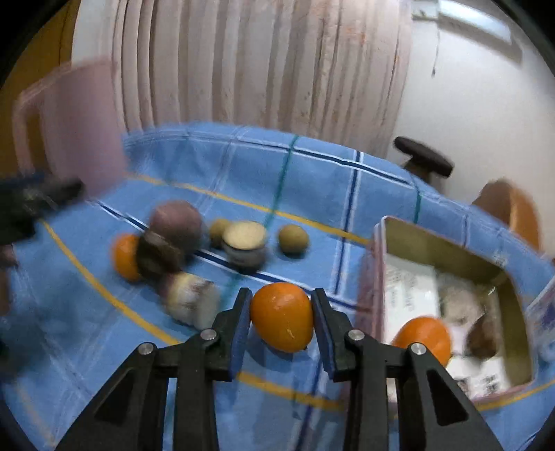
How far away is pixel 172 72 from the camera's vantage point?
1.912ft

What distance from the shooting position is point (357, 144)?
5.630 ft

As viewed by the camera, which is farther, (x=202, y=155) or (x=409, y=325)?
(x=202, y=155)

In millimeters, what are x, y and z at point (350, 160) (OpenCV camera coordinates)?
(80, -89, 222)

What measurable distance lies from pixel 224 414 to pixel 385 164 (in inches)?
11.19

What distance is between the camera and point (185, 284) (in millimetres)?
123

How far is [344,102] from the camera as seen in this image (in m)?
1.273

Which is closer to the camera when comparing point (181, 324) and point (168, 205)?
point (181, 324)

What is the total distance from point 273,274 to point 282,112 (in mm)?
1191

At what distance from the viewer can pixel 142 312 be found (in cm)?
13.1

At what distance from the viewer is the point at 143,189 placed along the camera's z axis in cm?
24.4

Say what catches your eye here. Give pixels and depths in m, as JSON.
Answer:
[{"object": "purple round fruit", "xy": [177, 222], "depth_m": 0.143}, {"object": "open tin box", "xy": [402, 239], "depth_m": 0.178}, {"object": "orange fruit", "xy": [282, 316], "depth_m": 0.103}]

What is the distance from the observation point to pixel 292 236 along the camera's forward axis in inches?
7.13

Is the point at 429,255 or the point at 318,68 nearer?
the point at 429,255

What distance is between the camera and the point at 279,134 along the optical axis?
253 mm

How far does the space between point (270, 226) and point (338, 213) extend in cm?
7.2

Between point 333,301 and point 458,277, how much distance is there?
6.56 inches

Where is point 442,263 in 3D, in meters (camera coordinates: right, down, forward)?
(0.174, 0.026, 0.179)
